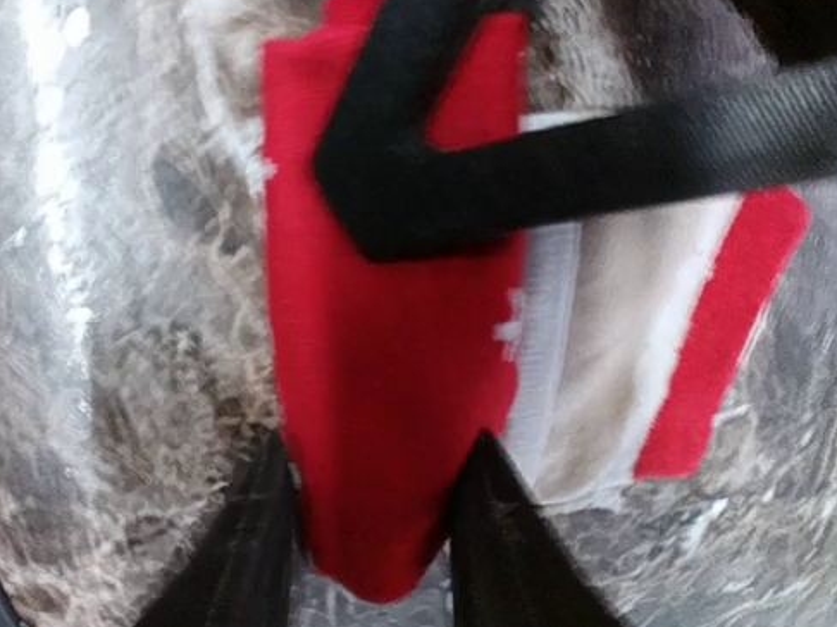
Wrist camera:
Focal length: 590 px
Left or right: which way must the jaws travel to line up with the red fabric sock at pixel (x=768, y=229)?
My answer: right.
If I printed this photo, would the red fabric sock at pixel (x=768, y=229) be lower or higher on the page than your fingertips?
In the photo, the red fabric sock at pixel (x=768, y=229) appears higher than the fingertips.
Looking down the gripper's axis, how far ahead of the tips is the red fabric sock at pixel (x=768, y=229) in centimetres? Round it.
3 cm from the fingertips.
